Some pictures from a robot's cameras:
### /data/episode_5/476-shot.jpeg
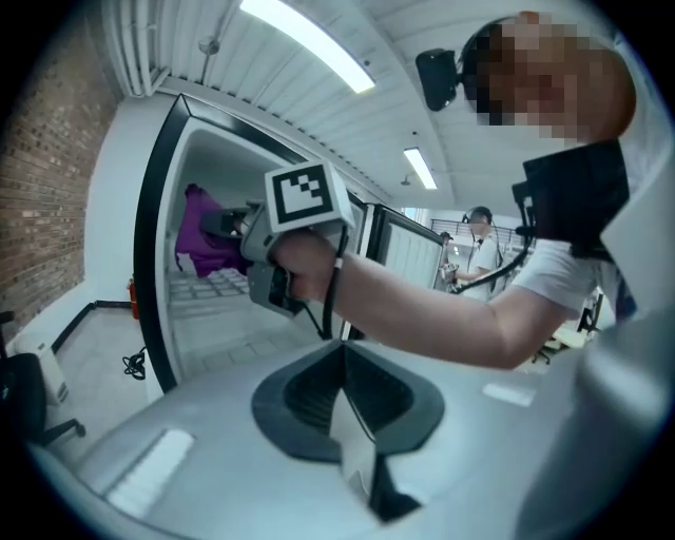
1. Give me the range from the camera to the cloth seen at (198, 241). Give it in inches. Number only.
6.7
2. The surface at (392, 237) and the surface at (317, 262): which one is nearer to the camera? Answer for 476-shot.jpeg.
surface at (317, 262)
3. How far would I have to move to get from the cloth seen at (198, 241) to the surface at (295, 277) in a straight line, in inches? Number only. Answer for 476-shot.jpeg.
5.6
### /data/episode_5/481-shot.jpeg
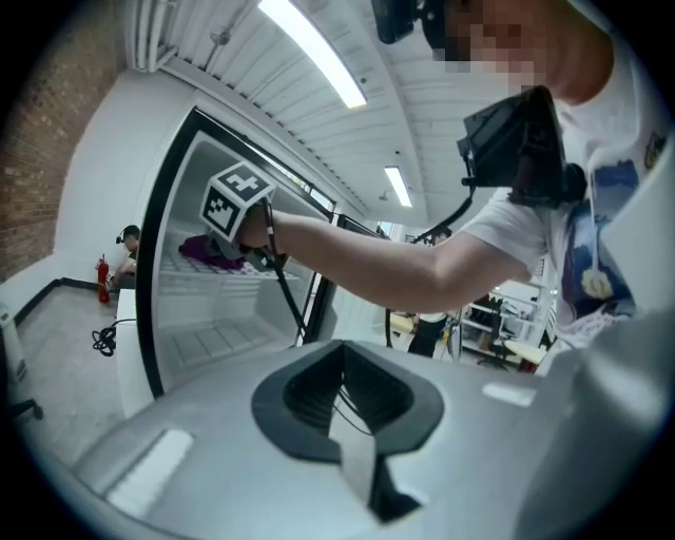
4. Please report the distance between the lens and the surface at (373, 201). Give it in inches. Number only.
149.9
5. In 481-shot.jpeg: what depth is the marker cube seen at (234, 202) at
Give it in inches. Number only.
6.4
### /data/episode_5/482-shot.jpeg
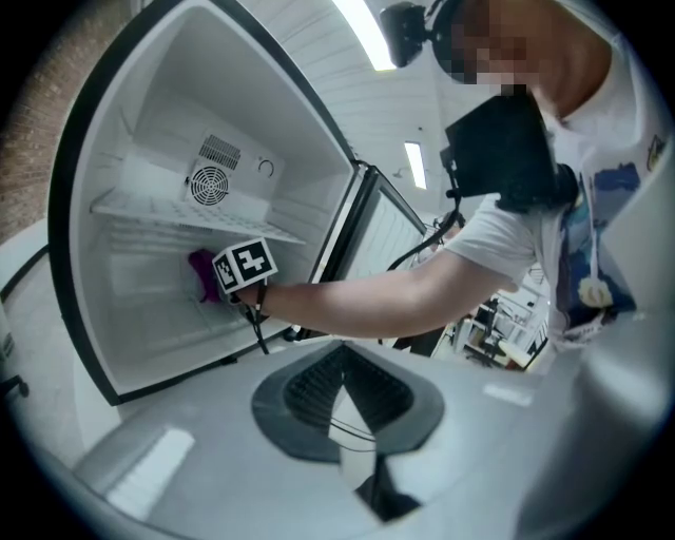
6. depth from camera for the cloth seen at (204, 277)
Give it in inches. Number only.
11.3
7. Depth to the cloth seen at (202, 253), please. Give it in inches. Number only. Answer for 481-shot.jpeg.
10.1
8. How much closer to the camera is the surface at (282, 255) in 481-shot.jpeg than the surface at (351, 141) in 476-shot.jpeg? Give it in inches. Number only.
73.1
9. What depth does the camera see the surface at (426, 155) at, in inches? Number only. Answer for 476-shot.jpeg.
78.9
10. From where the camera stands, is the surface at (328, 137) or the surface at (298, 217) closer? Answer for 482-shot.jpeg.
surface at (328, 137)
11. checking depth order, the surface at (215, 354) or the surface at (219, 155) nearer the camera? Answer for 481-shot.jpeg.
surface at (219, 155)
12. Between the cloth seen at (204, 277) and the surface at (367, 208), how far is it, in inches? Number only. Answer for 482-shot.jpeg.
14.8
